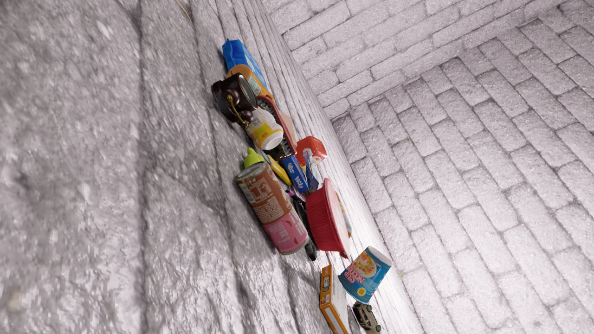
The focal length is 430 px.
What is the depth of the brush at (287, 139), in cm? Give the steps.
Opposite edges: (267, 96), (276, 160)
Real span across the line of sight ≈ 13.8 cm
Apparent span = √((276 − 267)² + (160 − 96)²) = 65 px
Distance = focal length × real span / apparent span = 430 × 13.8 / 65 = 91.3 cm
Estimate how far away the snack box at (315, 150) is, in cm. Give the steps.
Opposite edges: (295, 154), (327, 154)
Real span across the line of sight ≈ 9.0 cm
Apparent span = 327 − 295 = 32 px
Distance = focal length × real span / apparent span = 430 × 9.0 / 32 = 120.9 cm
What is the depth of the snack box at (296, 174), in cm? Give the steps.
Opposite edges: (286, 157), (305, 191)
Real span across the line of sight ≈ 9.4 cm
Apparent span = √((305 − 286)² + (191 − 157)²) = 39 px
Distance = focal length × real span / apparent span = 430 × 9.4 / 39 = 103.6 cm
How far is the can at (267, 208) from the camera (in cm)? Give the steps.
Opposite edges: (248, 166), (298, 250)
Real span across the line of sight ≈ 15.4 cm
Apparent span = √((298 − 248)² + (250 − 166)²) = 98 px
Distance = focal length × real span / apparent span = 430 × 15.4 / 98 = 67.6 cm
